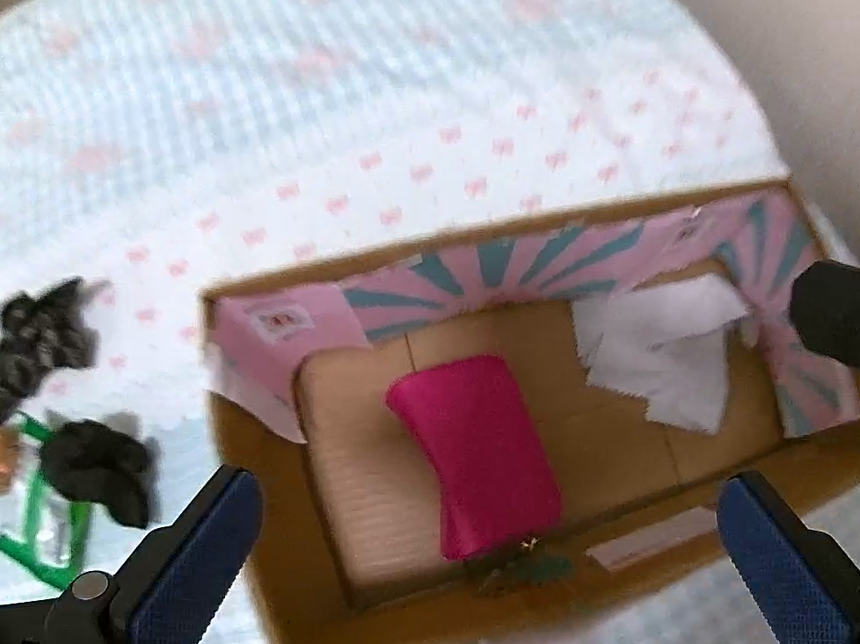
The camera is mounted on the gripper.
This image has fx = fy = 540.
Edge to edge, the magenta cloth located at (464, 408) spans 5.6 cm.
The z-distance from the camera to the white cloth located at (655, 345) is 31.1 cm.
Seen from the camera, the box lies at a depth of 27.0 cm.
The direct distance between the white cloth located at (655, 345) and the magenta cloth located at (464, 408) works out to 12.1 cm.
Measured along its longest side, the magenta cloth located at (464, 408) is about 9.7 cm.
